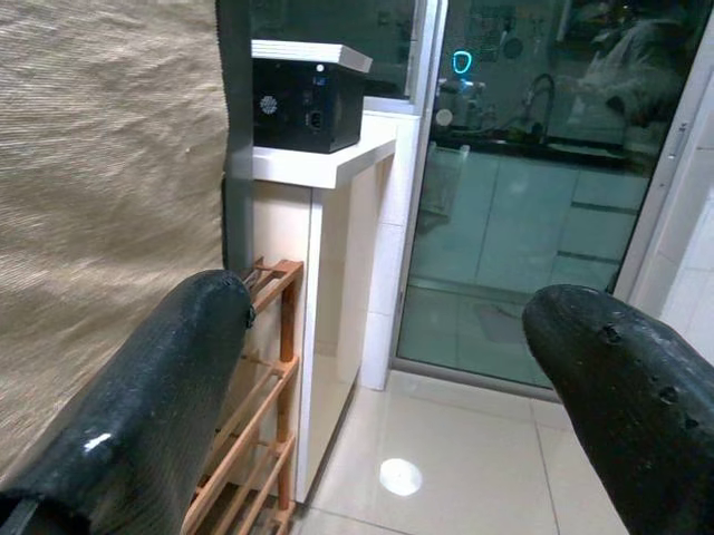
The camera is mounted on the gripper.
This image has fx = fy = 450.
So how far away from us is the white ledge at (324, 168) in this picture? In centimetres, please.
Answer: 64.4 cm
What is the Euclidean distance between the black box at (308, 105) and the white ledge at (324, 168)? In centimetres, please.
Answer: 12.2 cm
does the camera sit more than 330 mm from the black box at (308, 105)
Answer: yes
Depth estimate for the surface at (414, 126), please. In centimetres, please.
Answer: 101.4 cm
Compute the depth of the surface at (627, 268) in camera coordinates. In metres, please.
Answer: 1.080 m
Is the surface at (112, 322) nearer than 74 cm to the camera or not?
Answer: yes
